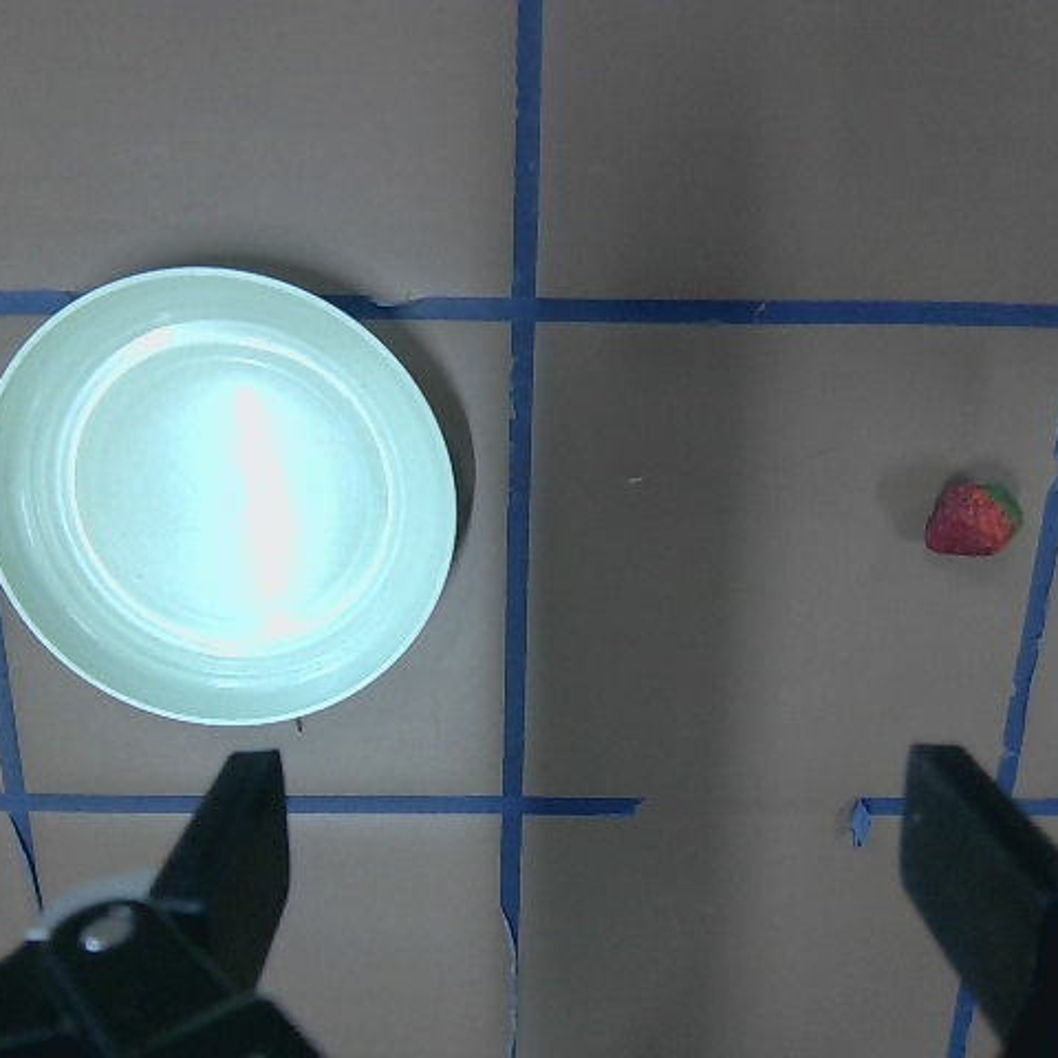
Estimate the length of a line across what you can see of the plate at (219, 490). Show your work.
Real size ≈ 19.7 cm
Edges: (216, 270), (216, 721)
Size in the image = 721 − 270 = 451 px
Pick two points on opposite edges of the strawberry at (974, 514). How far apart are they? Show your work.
Real size ≈ 3.0 cm
Edges: (974, 483), (974, 554)
Size in the image = 554 − 483 = 71 px
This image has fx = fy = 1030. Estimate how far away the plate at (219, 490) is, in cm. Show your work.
Depth = focal length × real size / size in the image = 1030 × 19.7 / 451 = 45.0 cm
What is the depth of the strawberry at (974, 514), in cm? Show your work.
Depth = focal length × real size / size in the image = 1030 × 3.0 / 71 = 43.5 cm
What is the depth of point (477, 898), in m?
0.516
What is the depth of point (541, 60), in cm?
40.3
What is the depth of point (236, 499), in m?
0.448
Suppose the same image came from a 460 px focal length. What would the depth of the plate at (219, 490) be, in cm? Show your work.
Depth = focal length × real size / size in the image = 460 × 19.7 / 451 = 20.1 cm
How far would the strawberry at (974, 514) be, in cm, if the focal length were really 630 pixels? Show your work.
Depth = focal length × real size / size in the image = 630 × 3.0 / 71 = 26.6 cm
